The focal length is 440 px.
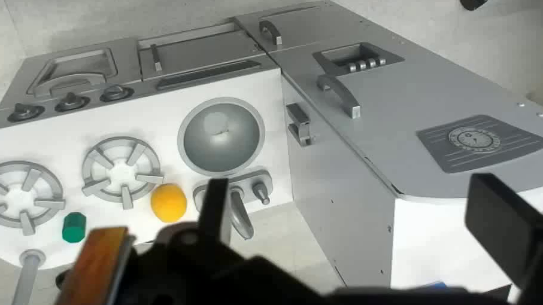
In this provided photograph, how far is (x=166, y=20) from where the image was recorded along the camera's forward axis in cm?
112.1

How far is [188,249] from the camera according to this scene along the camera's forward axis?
110 millimetres

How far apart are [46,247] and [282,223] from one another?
0.91 meters

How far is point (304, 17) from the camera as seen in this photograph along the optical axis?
3.462 ft

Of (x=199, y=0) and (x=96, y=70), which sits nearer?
(x=96, y=70)

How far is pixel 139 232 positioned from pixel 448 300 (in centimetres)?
84.6

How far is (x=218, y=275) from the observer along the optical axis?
0.09 m

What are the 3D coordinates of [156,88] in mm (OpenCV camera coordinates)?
(-204, -113, 777)

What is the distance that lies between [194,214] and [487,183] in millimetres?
786

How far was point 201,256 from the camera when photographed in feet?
0.35

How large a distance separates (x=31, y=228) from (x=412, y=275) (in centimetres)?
63.8

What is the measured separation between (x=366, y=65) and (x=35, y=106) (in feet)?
1.91

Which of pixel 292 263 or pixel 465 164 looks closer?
pixel 465 164

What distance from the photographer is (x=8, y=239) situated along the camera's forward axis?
79.5 centimetres

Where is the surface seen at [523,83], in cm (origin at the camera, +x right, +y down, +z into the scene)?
(90.6, -24.9, 157.6)

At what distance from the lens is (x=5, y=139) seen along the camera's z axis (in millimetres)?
714

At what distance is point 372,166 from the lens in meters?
0.52

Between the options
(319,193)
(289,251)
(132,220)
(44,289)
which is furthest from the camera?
(289,251)

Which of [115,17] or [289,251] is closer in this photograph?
[115,17]

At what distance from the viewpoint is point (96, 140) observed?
2.486ft

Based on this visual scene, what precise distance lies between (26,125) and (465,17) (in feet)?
4.20

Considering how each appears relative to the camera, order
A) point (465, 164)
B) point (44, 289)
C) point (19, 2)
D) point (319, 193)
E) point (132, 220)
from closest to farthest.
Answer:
point (465, 164) < point (319, 193) < point (132, 220) < point (19, 2) < point (44, 289)

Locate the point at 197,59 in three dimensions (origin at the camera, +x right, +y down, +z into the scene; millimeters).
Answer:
(-150, -188, 885)
